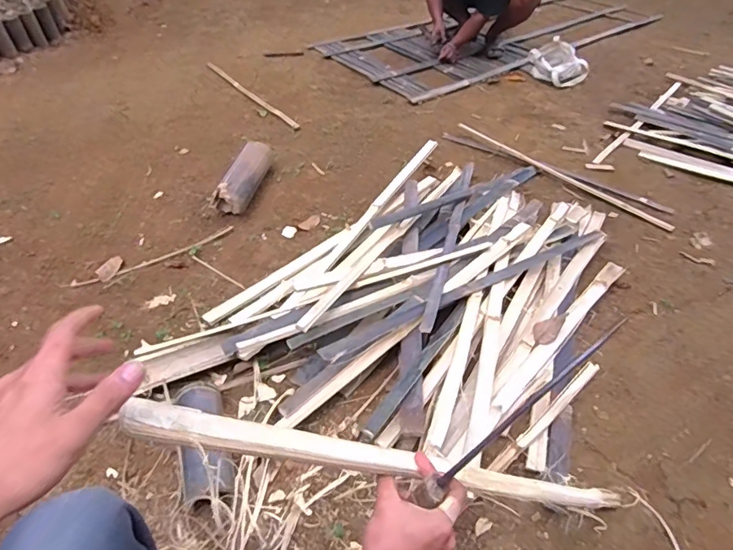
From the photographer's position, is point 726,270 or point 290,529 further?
point 726,270

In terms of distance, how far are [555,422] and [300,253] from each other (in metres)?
0.81

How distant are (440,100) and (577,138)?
64.0cm

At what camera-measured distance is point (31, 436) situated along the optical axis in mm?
278

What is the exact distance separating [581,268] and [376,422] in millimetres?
736

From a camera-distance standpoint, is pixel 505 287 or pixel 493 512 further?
pixel 505 287

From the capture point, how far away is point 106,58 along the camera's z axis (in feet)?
7.90

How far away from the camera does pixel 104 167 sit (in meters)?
1.68

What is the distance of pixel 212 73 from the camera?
230.5cm

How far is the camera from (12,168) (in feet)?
5.51

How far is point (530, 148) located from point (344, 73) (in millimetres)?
1066

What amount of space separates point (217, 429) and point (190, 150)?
5.341 ft

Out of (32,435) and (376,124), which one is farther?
(376,124)

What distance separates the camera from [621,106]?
210.1cm

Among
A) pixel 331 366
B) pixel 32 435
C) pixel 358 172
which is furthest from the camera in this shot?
pixel 358 172

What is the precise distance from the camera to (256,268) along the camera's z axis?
4.425ft

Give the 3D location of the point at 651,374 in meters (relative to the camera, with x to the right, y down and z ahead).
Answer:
(0.649, 0.227, 1.081)

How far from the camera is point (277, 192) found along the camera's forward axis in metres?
1.60

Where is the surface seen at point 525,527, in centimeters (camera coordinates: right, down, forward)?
(28.4, 45.1, 84.7)

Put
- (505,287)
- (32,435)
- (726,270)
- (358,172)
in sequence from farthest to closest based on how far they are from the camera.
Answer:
(358,172), (726,270), (505,287), (32,435)

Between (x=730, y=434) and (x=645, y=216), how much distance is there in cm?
77.5

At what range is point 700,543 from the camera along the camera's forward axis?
0.83 meters

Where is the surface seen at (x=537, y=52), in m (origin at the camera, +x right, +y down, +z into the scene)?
(0.889, -1.155, 2.460)
